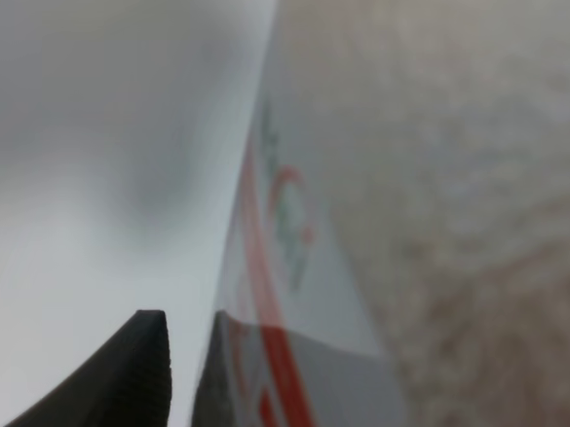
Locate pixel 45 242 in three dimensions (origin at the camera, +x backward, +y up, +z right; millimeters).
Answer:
(-198, -10, -79)

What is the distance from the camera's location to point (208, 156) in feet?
0.807

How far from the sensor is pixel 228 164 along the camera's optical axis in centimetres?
25.4

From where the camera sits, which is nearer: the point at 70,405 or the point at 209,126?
the point at 70,405

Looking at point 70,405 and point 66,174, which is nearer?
point 70,405

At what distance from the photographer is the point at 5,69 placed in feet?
0.615

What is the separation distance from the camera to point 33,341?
0.195 metres

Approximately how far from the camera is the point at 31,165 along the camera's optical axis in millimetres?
194

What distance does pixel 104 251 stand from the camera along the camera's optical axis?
0.701ft

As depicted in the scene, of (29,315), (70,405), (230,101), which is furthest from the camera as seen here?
(230,101)

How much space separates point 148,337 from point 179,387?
146mm

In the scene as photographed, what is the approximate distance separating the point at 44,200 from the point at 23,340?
4.5cm

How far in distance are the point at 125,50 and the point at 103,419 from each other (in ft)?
0.543

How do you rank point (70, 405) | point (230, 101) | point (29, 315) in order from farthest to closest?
point (230, 101)
point (29, 315)
point (70, 405)

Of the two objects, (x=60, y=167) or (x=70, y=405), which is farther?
(x=60, y=167)

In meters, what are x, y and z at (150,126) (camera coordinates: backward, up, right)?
(-0.226, 0.033, -0.051)

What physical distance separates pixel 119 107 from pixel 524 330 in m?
0.155

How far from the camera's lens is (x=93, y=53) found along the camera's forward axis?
20.9cm

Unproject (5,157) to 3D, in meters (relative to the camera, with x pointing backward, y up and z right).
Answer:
(-0.188, 0.018, -0.087)

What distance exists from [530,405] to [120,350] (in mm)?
64

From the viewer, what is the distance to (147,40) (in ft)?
0.739

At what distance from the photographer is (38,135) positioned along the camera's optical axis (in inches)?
7.70

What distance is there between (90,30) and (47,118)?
0.117 ft
